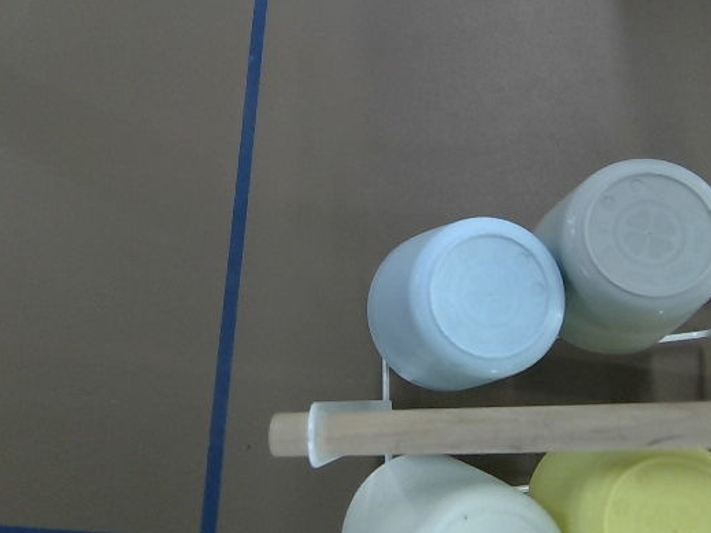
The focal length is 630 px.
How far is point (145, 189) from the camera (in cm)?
43.5
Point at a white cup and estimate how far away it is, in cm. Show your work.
Location: (465, 307)
Edge pixels: (440, 228), (491, 380)
Span in pixels = √((491 − 440)² + (380 − 228)²) = 160 px
True span ≈ 5.6 cm
Distance = focal length × true span / span in pixels = 630 × 5.6 / 160 = 22.1 cm
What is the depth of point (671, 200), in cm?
22.1
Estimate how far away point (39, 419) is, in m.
0.403
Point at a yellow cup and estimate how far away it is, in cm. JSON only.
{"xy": [602, 496], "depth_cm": 20.0}
